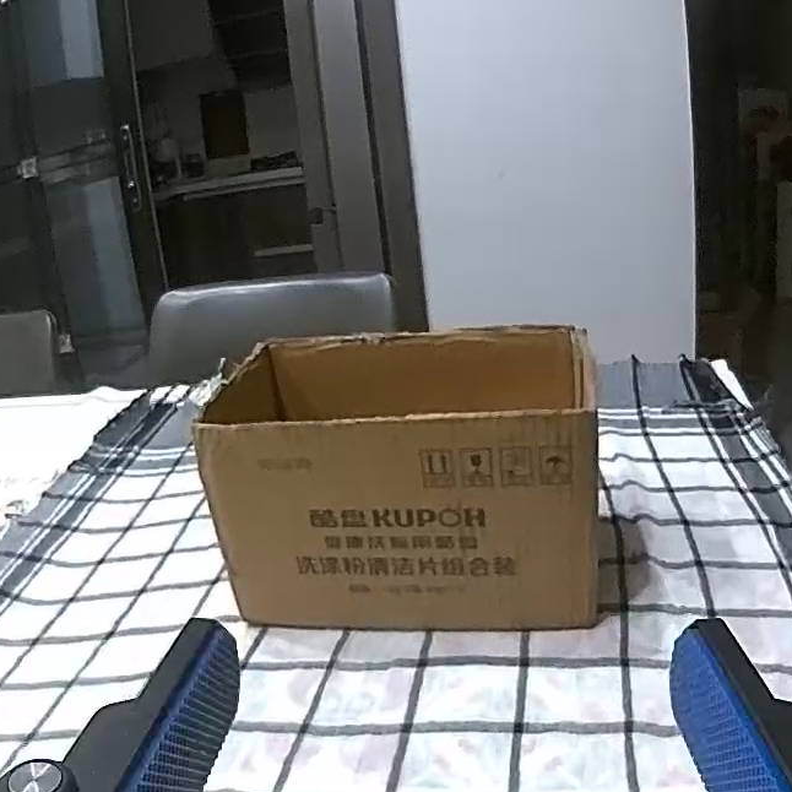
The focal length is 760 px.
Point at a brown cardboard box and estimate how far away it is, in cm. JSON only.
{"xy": [385, 483], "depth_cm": 41.9}
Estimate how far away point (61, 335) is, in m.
1.905
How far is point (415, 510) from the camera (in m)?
0.425
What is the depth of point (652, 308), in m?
1.607
